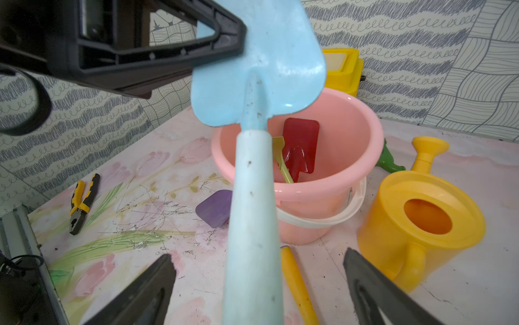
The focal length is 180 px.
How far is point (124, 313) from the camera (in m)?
0.06
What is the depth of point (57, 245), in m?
0.39
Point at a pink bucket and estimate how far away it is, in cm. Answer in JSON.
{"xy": [310, 201], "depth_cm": 17.4}
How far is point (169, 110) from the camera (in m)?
0.75
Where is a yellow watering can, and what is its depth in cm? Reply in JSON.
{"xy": [424, 221], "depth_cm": 22.0}
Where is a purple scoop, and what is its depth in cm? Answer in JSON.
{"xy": [213, 210], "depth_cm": 37.1}
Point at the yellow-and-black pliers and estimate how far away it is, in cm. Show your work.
Position in the image: (80, 210)
Edges: (71, 199), (91, 206)
Size in the image = sqrt((91 - 71)**2 + (206 - 199)**2) = 21 px
Physical size ~ 5.4 cm
Distance from the camera = focal length * physical size / size in the image = 180 * 5.4 / 21 = 46.3 cm
